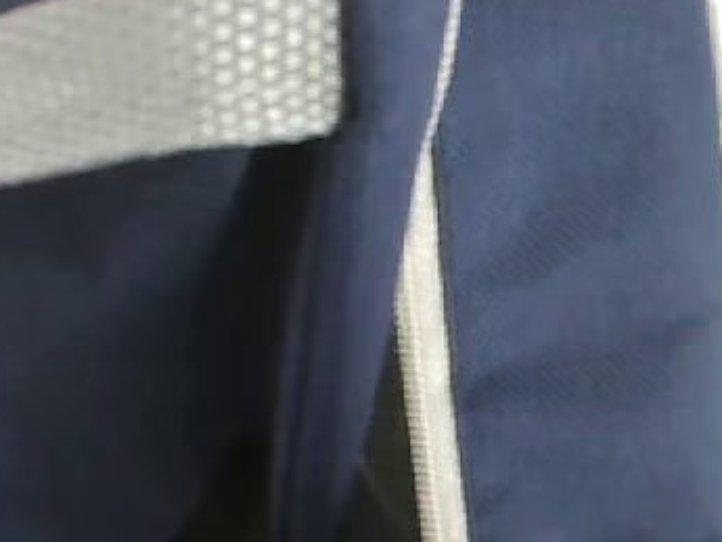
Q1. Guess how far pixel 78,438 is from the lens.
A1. About 12 centimetres.

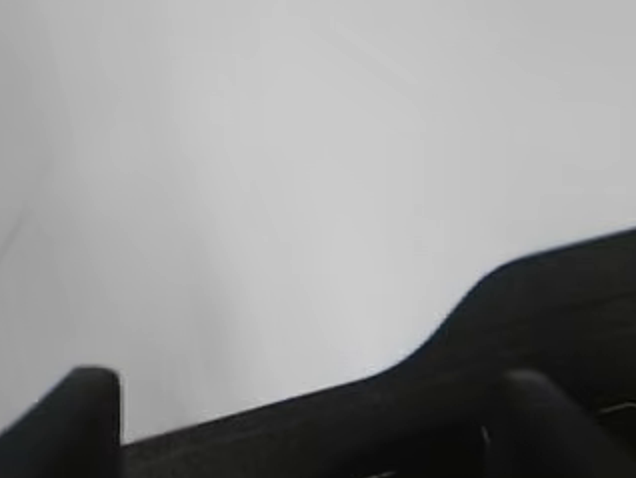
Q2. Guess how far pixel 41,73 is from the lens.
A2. About 32 centimetres.

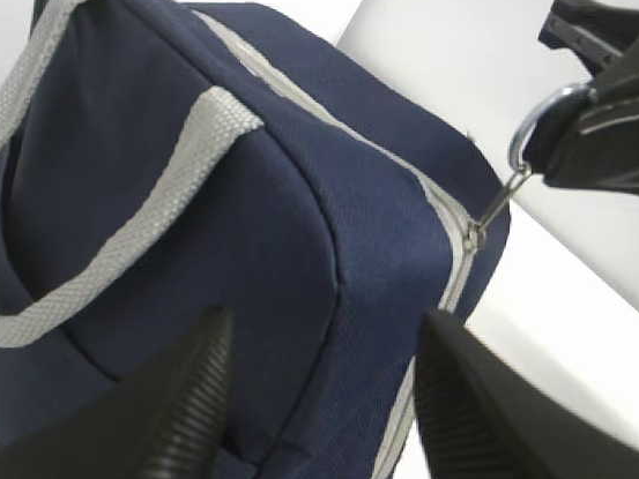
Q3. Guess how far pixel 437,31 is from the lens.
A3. About 75 centimetres.

